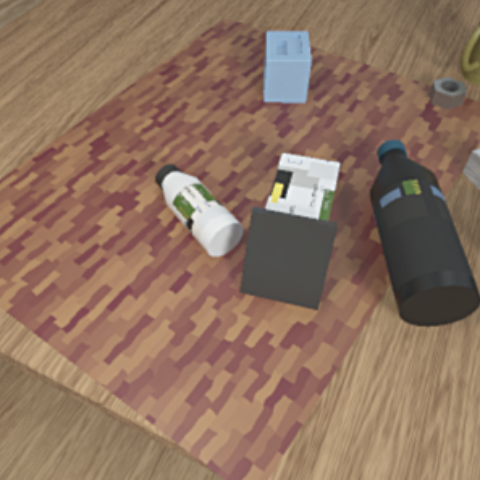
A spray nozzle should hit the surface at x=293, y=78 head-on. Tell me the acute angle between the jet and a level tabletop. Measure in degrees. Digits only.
0
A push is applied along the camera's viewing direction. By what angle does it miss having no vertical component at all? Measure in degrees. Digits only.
50
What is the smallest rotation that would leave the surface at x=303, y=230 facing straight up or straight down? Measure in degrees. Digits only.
63
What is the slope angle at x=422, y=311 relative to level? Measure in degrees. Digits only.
90
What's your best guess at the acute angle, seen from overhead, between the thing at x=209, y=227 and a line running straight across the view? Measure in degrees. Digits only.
54
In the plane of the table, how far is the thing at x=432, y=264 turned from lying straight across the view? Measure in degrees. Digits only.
89
